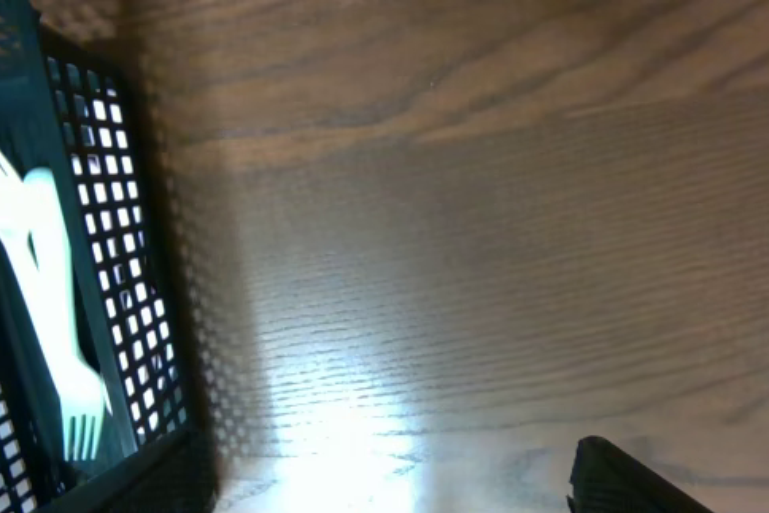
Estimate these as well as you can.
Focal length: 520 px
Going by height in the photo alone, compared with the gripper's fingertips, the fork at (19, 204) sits higher.
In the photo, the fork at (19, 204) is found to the left of the gripper.
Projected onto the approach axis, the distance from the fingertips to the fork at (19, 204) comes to 194 millimetres.
